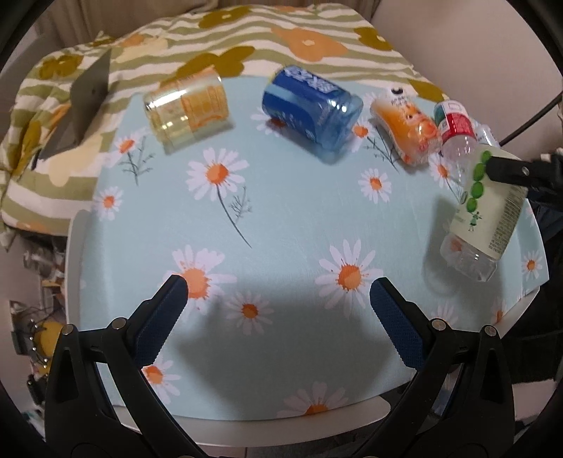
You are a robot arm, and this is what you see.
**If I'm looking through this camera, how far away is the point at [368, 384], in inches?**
5.5

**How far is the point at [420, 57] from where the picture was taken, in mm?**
677

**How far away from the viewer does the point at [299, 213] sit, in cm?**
19.4

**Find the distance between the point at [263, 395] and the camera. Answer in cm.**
13.4

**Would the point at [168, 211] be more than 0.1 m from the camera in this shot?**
Yep.

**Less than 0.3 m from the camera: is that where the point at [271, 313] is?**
Yep.

